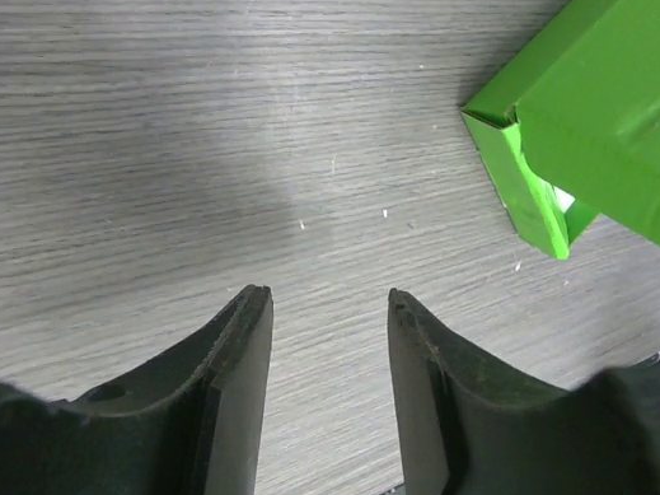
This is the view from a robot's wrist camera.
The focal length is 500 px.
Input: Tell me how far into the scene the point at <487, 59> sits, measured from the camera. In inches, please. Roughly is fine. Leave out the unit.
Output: 7
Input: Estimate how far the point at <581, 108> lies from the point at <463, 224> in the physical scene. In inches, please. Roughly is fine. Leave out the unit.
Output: 3
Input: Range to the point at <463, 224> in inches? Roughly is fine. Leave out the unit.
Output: 8
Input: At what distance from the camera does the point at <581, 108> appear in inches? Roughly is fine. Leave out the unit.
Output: 6
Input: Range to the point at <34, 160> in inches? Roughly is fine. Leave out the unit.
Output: 5
